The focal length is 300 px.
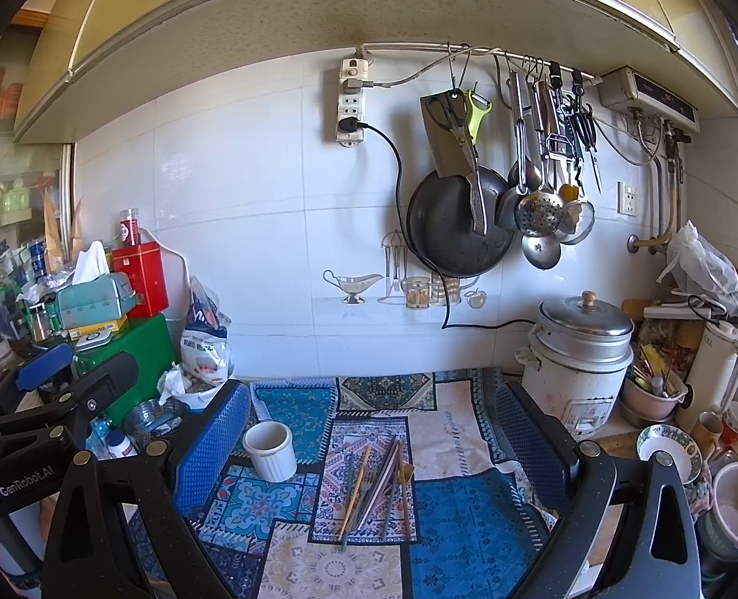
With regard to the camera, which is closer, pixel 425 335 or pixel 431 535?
pixel 431 535

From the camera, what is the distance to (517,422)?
0.311 feet

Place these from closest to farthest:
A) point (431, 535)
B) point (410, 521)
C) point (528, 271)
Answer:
1. point (431, 535)
2. point (410, 521)
3. point (528, 271)

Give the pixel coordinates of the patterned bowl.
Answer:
(682, 459)

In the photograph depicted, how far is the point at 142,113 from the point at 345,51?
590 mm

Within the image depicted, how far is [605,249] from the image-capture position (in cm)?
61.2

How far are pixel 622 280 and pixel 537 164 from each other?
0.46 m

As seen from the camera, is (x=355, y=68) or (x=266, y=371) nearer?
(x=355, y=68)

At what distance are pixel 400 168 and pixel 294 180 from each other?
231 mm

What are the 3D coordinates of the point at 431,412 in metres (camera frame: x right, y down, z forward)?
(0.148, 0.271, 0.683)

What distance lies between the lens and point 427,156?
584 millimetres

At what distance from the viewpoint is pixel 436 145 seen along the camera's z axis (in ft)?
1.70

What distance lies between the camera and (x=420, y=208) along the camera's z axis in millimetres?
557

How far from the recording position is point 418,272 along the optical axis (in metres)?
0.66

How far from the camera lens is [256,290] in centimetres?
69.7

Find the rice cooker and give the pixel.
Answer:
(577, 364)

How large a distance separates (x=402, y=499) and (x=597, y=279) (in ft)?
2.32

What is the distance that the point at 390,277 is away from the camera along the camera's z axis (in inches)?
26.42

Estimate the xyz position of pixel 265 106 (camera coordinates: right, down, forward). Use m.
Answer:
(-0.234, -0.438, 0.562)
